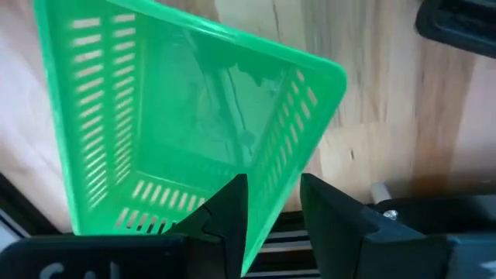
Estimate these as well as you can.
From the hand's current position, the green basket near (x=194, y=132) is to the left.
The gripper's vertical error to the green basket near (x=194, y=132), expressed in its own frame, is 0.3 cm up.
